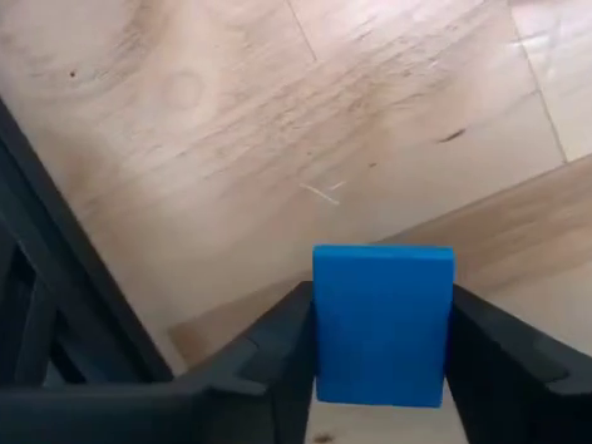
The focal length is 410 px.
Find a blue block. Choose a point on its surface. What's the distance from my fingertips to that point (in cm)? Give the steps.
Where the fingertips would meet: at (373, 300), depth ≈ 11.0 cm
Blue block: at (380, 284), depth ≈ 8.6 cm
Forward = object depth − fingertip depth = 8.6 − 11.0 = -2.4 cm
Right of the fingertips ≈ -0.1 cm
Down from the fingertips ≈ -0.8 cm
Distance = √(forward² + right² + down²) = √((-2.4)² + (-0.1)² + (-0.8)²) = 2.5 cm
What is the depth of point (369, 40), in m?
0.088
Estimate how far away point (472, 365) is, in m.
0.077
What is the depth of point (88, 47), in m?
0.098
